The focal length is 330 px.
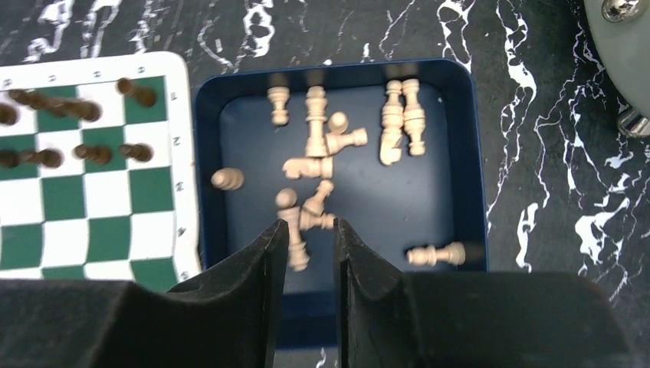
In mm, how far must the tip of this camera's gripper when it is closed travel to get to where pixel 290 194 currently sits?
100

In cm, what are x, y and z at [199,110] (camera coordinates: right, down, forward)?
(-8.4, -5.1, 22.1)

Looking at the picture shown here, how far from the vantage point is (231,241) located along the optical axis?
0.269m

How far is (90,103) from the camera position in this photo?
260 mm

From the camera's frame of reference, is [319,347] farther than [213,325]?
Yes

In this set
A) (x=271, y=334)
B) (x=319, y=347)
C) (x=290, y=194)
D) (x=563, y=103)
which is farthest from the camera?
(x=563, y=103)

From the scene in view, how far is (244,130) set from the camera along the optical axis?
0.881ft

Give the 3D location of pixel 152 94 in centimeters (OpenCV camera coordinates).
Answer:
(-13.9, -7.5, 26.5)

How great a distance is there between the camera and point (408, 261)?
266mm

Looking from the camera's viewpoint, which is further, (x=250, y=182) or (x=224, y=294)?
(x=250, y=182)

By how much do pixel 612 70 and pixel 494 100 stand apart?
78 mm

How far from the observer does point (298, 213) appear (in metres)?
0.256

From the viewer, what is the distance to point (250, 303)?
0.078 m

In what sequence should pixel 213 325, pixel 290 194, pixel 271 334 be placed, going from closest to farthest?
pixel 213 325 < pixel 271 334 < pixel 290 194

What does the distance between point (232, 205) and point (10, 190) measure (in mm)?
186

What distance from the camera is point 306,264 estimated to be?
25.9 centimetres

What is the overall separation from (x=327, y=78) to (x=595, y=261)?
260 millimetres

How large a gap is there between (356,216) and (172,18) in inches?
8.76

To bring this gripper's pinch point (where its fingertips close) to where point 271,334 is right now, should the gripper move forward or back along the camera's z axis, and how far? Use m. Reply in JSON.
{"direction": "back", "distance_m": 0.041}

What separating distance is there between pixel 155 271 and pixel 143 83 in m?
0.153

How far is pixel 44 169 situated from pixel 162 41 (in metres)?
0.144

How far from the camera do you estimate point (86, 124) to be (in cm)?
27.1

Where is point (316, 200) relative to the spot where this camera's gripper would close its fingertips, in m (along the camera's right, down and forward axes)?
(0.001, -0.008, 0.106)

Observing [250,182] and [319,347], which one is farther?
[250,182]

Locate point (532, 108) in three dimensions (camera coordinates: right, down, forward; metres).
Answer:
(0.168, -0.064, 0.268)

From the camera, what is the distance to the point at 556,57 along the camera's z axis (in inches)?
10.53

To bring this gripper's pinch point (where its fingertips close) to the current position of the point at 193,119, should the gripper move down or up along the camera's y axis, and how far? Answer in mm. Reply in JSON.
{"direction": "up", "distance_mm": 61}
